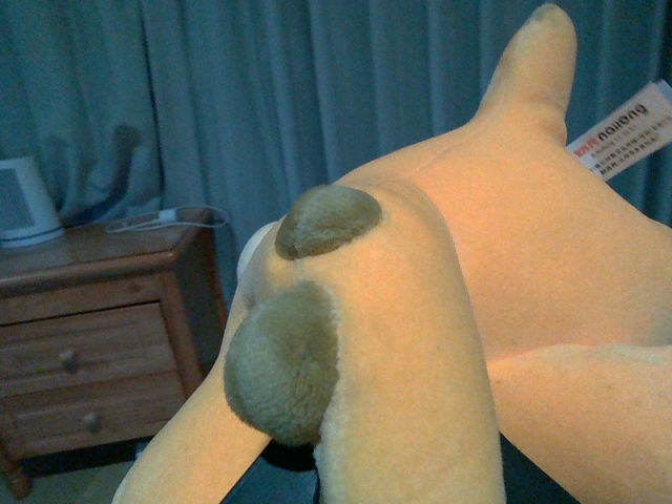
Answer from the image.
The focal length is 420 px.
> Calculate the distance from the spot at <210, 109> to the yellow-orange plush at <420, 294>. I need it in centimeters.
~97.4 cm
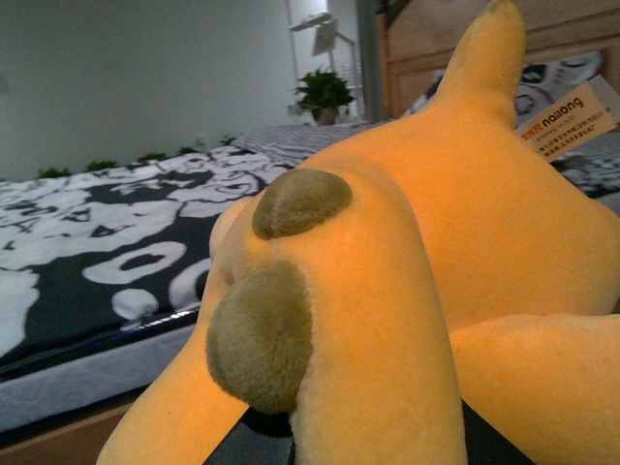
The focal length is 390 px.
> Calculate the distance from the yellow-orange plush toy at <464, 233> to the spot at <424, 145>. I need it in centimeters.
~3.4 cm
